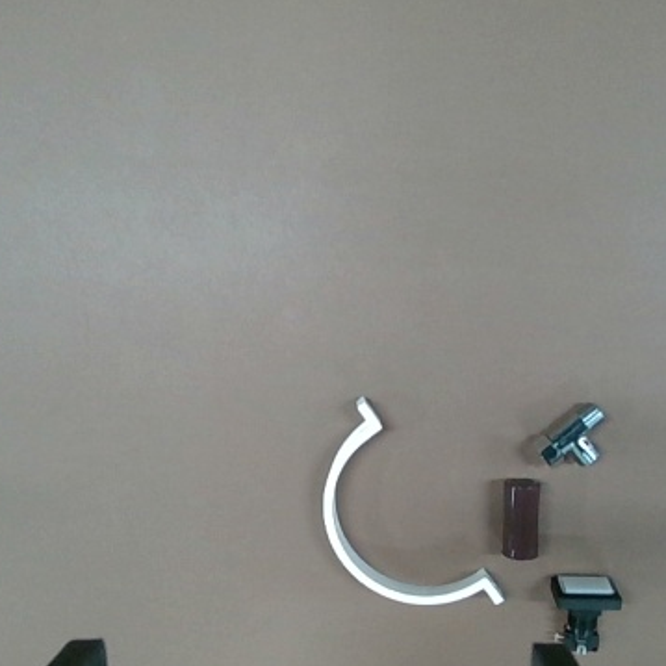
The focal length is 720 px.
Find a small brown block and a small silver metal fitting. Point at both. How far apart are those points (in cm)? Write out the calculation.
Small brown block: pixel (518, 520), depth ~ 56.9 cm
Small silver metal fitting: pixel (576, 435), depth ~ 56.4 cm
Difference across the image ~ 8.1 cm
Depth difference = 56.9 - 56.4 = 0.5 cm
Total distance = sqrt(difference across the image**2 + depth difference**2) = sqrt(8.1**2 + 0.5**2) = 8.1 cm
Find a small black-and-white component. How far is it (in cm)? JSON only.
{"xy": [583, 600], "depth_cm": 56.8}
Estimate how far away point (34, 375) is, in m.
0.597
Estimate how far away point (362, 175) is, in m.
0.560
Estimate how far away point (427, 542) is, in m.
0.599
